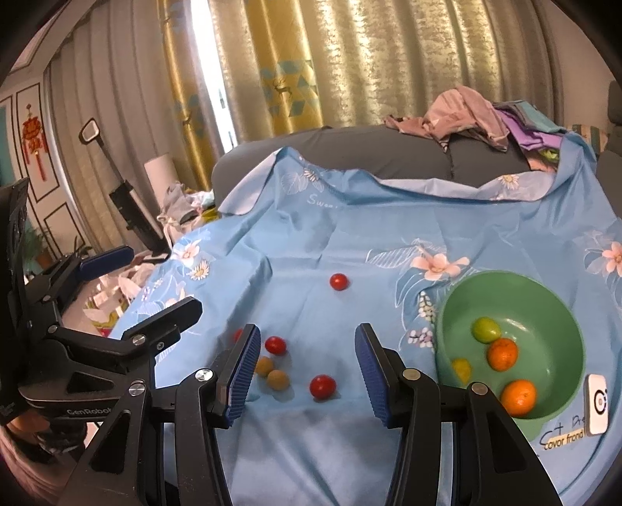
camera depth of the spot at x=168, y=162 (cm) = 99.2
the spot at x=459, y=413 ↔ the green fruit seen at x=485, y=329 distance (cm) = 24.1
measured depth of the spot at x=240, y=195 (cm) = 70.5
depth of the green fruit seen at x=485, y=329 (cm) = 23.4
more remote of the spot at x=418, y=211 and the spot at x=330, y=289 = spot at x=418, y=211
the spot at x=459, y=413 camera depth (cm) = 6.1
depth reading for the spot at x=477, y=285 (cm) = 25.0
